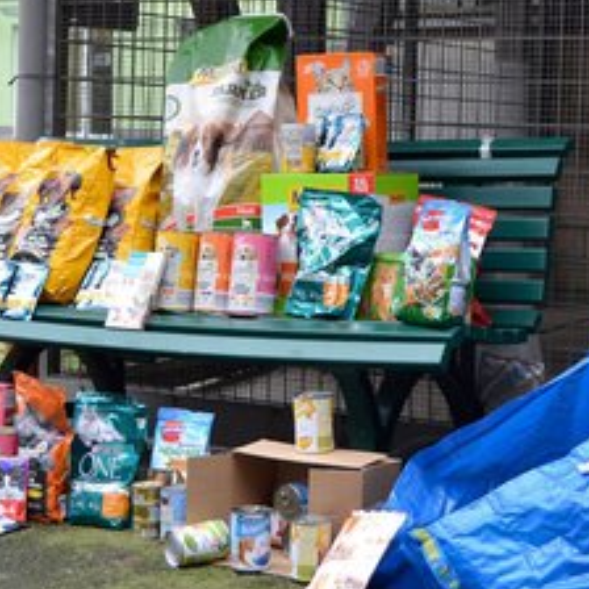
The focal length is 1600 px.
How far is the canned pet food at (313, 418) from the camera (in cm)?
445.3
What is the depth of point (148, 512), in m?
4.617
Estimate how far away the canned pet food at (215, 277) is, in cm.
491.8
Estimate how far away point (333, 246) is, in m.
4.750
